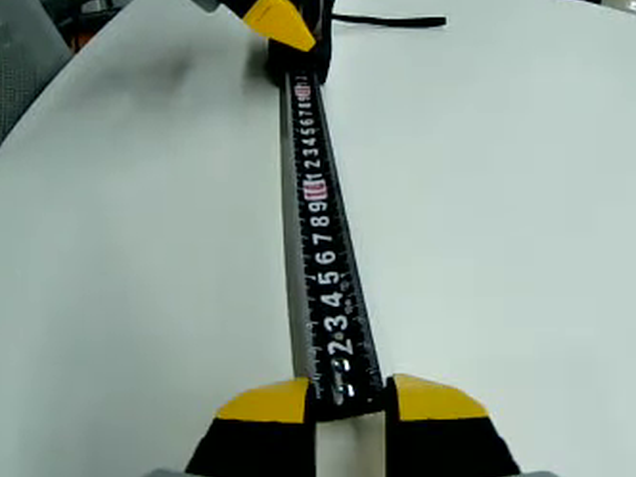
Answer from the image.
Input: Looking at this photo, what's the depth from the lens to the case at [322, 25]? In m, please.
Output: Roughly 0.249 m from the viewpoint.
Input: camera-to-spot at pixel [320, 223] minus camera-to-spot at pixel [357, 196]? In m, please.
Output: -0.031 m.
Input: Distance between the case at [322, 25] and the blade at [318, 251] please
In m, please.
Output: Around 0.172 m, point to point.
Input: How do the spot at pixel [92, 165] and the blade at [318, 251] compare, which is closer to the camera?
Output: The blade at [318, 251], it seems.
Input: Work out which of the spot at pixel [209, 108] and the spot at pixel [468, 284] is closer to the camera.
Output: Closer: the spot at pixel [468, 284]
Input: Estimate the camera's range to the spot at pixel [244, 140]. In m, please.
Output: The depth is 0.238 m.
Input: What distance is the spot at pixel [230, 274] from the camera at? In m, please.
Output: Roughly 0.174 m.
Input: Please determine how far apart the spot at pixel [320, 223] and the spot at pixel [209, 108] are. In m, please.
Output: About 0.142 m, straight-line.
